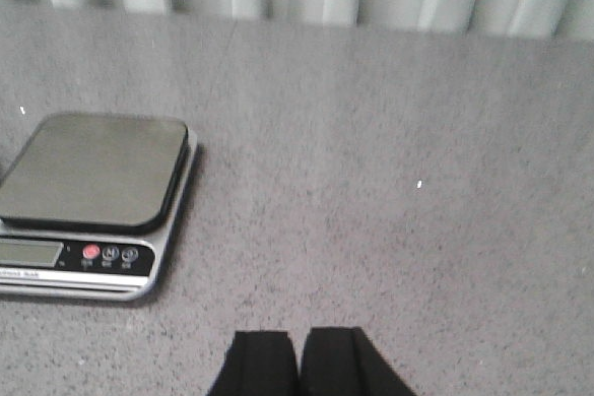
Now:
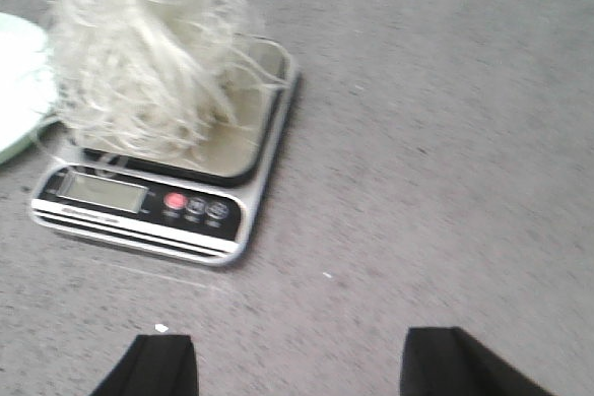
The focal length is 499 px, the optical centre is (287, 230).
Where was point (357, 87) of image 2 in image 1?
[252, 151]
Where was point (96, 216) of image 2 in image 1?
[17, 273]
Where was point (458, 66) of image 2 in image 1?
[334, 127]
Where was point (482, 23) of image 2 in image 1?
[351, 96]
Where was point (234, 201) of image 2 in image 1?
[144, 246]
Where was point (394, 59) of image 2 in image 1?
[281, 128]
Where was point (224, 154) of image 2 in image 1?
[133, 206]
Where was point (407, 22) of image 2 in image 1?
[290, 101]
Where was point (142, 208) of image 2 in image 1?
[59, 261]
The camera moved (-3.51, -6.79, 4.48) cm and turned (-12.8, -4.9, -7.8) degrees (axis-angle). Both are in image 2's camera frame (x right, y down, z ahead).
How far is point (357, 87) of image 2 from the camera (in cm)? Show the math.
In image 1: (252, 151)
Lens distortion: small
Without the rotation = (252, 151) rotated by (12.8, 4.9, 7.8) degrees = (314, 30)
Disparity in y = 30 - 87 = -57 px
Pixels from centre = 30 - 230 = -200 px
Depth = (focal length * move down - pixels from centre * move ahead) / disparity = (499 * (-6.79) - (-200) * 4.48) / (-57) = (-3388.21 - (-896)) / (-57) = -2492.21 / (-57) = 43.7 cm
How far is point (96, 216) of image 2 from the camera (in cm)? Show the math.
In image 1: (17, 273)
Lens distortion: small
Without the rotation = (17, 273) rotated by (12.8, 4.9, 7.8) degrees = (71, 128)
Disparity in y = 128 - 216 = -88 px
Pixels from centre = 128 - 230 = -102 px
Depth = (focal length * move down - pixels from centre * move ahead) / disparity = (499 * (-6.79) - (-102) * 4.48) / (-88) = (-3388.21 - (-456.96)) / (-88) = -2931.25 / (-88) = 33.3 cm
